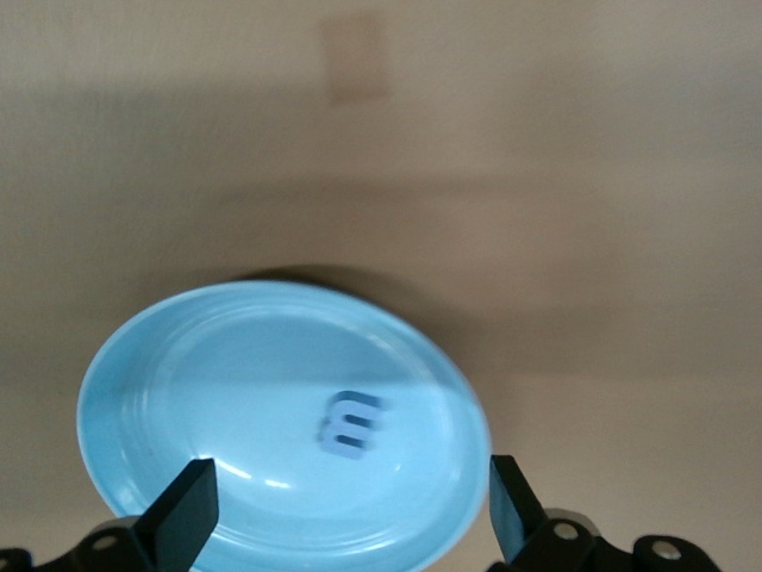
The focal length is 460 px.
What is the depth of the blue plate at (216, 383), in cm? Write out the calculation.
True size ≈ 19.1 cm
Edges: (77, 426), (486, 426)
Apparent size = 486 − 77 = 409 px
Depth = focal length × true size / apparent size = 460 × 19.1 / 409 = 21.5 cm
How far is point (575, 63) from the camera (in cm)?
17.0
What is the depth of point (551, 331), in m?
0.217
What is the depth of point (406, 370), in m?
0.221
